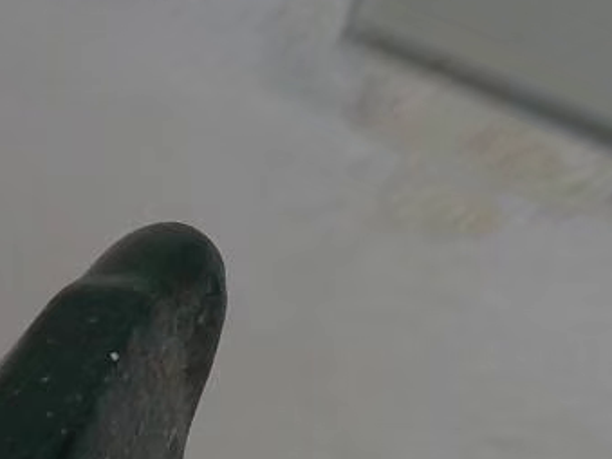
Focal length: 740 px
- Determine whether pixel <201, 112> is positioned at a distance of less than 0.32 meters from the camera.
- Yep.
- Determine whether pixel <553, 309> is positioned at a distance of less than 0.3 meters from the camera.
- Yep.
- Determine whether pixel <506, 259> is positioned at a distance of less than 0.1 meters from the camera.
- Nope.
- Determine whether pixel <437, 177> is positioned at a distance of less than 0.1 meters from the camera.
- Nope.
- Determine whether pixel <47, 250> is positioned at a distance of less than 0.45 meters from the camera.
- Yep.
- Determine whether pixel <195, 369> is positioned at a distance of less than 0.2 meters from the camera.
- Yep.
